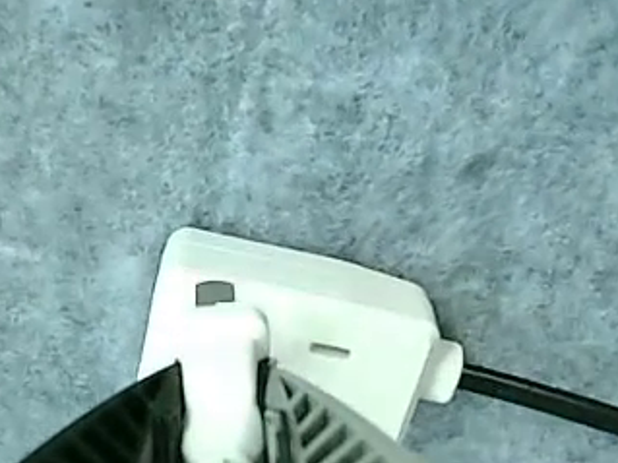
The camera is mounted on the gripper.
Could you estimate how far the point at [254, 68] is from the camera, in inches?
approx. 5.9in

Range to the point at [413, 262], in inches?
approx. 6.4in

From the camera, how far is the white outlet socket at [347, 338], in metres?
approx. 0.147m

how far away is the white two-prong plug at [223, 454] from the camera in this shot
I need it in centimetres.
approx. 12.2cm

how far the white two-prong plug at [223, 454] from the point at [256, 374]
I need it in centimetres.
approx. 1.7cm

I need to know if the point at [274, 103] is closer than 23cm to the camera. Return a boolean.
true

